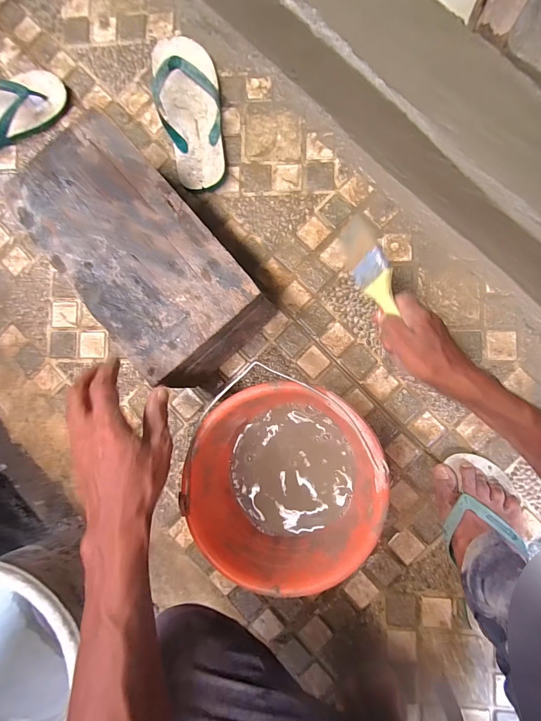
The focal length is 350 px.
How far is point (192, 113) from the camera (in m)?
0.555
